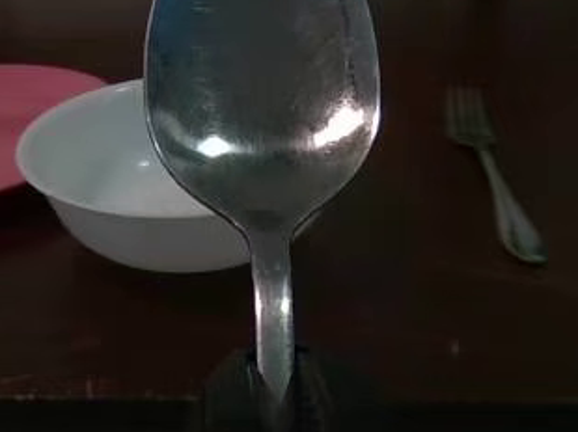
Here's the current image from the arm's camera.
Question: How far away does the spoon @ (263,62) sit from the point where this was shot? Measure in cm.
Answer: Estimated at 13.3 centimetres.

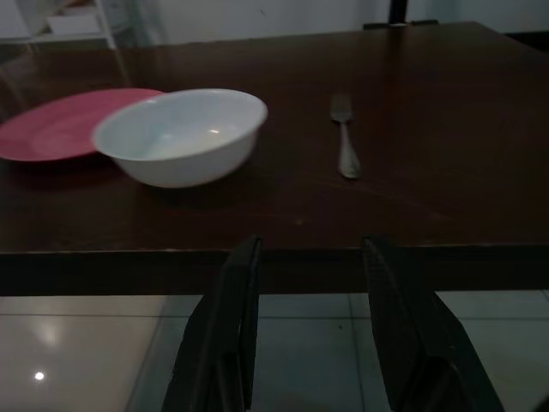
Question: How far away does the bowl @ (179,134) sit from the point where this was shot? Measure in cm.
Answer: Estimated at 36.2 centimetres.

